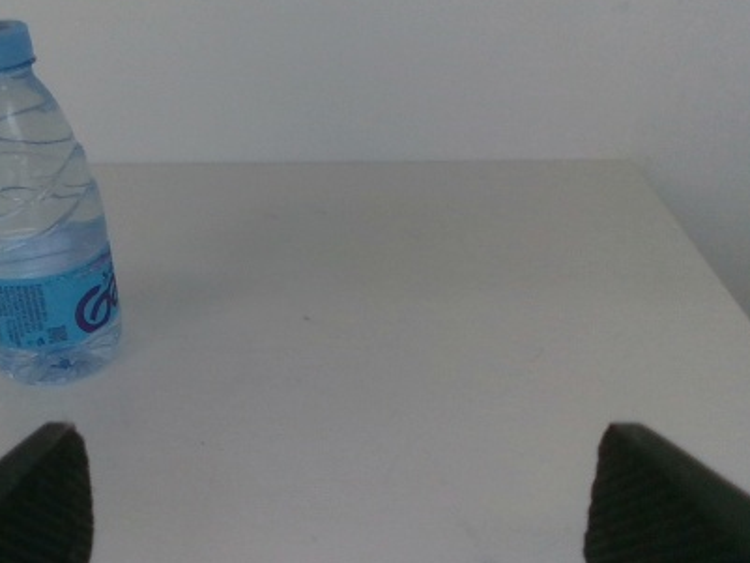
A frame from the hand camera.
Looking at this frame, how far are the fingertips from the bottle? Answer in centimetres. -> 27.8
